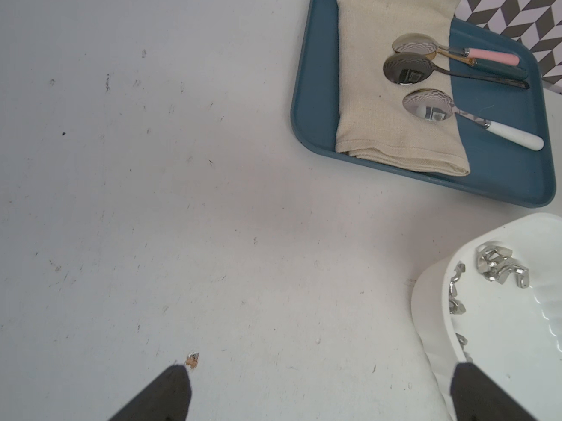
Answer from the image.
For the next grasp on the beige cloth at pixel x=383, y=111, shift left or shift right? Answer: right
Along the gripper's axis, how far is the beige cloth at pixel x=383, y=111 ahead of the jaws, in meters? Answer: 0.238 meters
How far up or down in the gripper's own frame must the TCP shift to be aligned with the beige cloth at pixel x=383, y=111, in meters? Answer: 0.031 meters up
